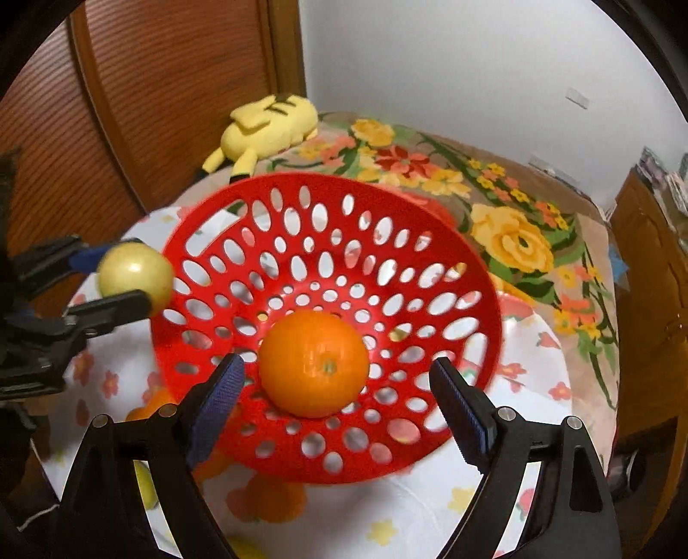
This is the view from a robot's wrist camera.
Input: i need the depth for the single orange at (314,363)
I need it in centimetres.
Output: 14.7 cm
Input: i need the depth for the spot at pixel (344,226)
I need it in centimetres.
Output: 24.9 cm
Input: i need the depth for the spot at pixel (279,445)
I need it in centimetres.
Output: 13.8 cm
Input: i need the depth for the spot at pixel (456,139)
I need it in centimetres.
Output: 154.5 cm
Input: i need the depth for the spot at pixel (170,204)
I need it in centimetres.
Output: 73.6 cm
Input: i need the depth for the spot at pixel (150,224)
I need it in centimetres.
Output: 34.4 cm
